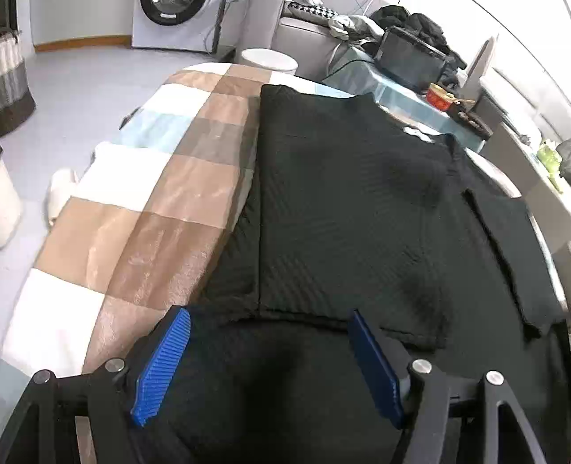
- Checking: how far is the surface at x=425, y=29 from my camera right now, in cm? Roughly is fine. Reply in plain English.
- The distance between the lens and the surface at x=425, y=29 is 150 cm.
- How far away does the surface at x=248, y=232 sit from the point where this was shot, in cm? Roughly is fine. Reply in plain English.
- From the viewpoint of this photo, the surface at x=248, y=232 is 17 cm away.
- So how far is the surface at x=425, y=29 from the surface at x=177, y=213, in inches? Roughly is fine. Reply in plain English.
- Taking depth into account, the surface at x=425, y=29 and the surface at x=177, y=213 are 93 in apart.
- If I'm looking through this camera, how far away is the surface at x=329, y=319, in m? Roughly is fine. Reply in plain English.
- From the lens, the surface at x=329, y=319 is about 0.16 m away.
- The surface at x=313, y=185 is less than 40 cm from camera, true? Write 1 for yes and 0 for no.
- 1
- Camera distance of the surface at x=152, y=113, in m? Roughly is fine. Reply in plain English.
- The surface at x=152, y=113 lies at roughly 0.27 m from the camera.
